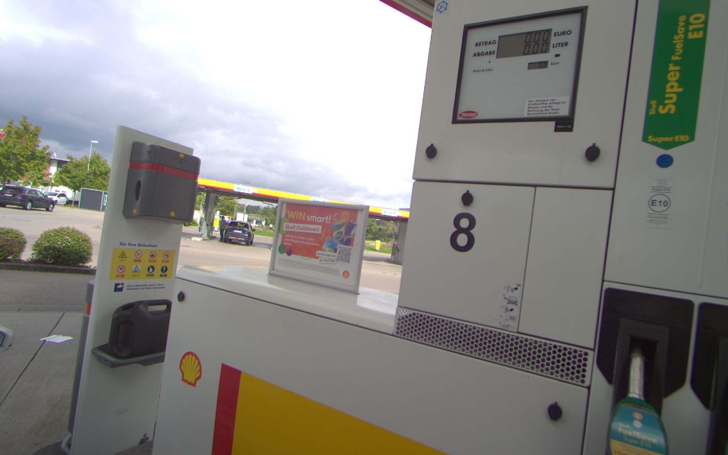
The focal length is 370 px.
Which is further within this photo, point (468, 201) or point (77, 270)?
point (468, 201)

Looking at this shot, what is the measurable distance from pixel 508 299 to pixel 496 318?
1.15 m

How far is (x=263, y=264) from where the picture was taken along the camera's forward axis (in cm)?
1619

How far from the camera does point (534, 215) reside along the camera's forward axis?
24545 mm

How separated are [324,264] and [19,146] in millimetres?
31050

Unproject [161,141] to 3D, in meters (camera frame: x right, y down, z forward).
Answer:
(-1.15, -0.52, 2.11)

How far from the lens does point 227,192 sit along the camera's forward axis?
27462mm

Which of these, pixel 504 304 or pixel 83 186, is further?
pixel 83 186

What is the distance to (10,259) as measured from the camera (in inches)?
303

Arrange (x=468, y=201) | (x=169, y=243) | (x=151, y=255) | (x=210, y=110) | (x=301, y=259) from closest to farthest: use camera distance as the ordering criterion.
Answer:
(x=210, y=110) → (x=169, y=243) → (x=151, y=255) → (x=301, y=259) → (x=468, y=201)

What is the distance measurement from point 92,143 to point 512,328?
55.0m

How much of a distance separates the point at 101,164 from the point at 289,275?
48.2 meters

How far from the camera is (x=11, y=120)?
105 feet

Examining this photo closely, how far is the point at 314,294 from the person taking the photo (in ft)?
30.1

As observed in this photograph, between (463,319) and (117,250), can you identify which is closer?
(463,319)

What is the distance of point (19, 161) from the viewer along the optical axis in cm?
3217

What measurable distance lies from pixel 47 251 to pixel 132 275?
168 cm

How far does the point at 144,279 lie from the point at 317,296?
3.84 meters

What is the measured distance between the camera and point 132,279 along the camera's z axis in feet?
26.3

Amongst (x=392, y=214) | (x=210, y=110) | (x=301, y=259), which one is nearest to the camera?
(x=210, y=110)

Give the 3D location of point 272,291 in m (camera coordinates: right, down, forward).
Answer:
(-2.22, 1.23, 8.93)

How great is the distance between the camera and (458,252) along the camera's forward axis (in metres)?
26.2

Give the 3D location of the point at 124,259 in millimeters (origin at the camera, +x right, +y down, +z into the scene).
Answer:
(-7822, 678, 12126)
